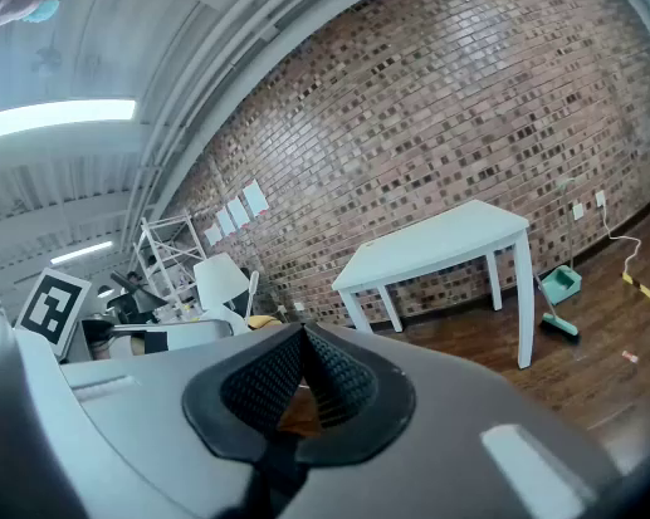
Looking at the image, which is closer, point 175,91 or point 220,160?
point 175,91

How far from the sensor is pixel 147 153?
1368 millimetres

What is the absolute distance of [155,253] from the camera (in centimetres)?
170.9

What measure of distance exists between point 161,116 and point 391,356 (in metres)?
2.246

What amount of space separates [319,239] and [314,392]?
4.608 feet

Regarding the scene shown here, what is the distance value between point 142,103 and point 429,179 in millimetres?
2659

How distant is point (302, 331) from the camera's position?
0.105m

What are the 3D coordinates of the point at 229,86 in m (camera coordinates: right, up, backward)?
(-0.891, 1.655, -1.229)

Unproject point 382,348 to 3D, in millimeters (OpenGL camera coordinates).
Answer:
(26, -40, -82)

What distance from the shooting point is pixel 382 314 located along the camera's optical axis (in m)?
1.500

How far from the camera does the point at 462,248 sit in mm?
610

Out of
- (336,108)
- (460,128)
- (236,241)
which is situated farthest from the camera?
(236,241)

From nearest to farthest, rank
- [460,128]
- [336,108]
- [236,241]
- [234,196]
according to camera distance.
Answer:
1. [460,128]
2. [336,108]
3. [234,196]
4. [236,241]

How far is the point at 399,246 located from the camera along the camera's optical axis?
0.950 meters

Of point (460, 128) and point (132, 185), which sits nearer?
point (460, 128)

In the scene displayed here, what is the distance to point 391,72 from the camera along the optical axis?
835 mm

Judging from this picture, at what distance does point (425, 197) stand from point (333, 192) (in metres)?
0.614

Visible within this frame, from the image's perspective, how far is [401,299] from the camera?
140.1 centimetres

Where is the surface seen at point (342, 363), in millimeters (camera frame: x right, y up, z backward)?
(8, -46, -80)

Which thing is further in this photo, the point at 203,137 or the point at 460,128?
the point at 203,137

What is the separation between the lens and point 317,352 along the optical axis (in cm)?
9.8

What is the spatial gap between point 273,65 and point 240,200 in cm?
126.8

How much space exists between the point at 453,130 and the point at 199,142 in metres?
2.432
